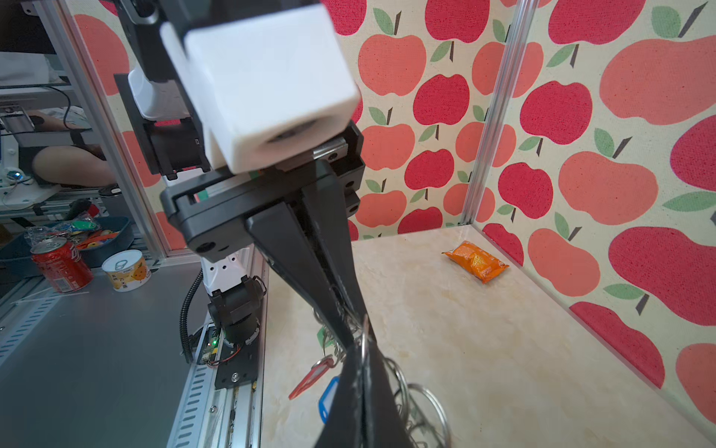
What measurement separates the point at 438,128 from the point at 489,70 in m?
0.206

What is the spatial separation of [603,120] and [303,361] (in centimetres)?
79.2

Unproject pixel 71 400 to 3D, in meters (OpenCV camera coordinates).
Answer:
(-0.488, 0.294, 0.422)

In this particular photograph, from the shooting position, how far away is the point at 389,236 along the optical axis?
2.761 feet

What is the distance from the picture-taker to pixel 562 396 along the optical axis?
0.456 m

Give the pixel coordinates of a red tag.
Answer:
(310, 378)

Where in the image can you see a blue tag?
[327, 400]

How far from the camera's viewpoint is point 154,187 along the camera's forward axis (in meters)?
0.647

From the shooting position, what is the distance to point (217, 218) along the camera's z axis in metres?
0.107

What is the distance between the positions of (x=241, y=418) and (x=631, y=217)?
82.0cm

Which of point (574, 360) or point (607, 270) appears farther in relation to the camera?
point (607, 270)

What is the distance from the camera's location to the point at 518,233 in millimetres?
776

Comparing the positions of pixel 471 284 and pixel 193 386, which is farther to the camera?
pixel 471 284

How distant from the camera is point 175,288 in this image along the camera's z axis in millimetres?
622

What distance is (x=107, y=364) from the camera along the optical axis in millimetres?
469

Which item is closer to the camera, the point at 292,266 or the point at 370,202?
the point at 292,266

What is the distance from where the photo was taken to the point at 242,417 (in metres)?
0.411

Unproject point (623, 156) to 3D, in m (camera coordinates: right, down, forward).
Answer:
(0.543, -0.110, 0.520)

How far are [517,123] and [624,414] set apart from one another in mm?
656
